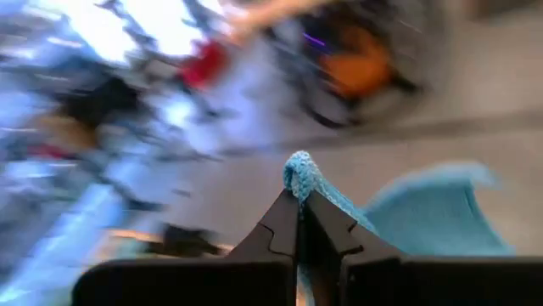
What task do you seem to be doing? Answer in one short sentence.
I seem to be lifting or moving a light blue cloth.
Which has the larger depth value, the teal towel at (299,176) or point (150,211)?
point (150,211)
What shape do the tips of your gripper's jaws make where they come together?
They taper upward to a narrow, roughly triangular point.
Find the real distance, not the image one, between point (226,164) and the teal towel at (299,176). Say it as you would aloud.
eight feet
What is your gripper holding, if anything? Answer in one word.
Cloth
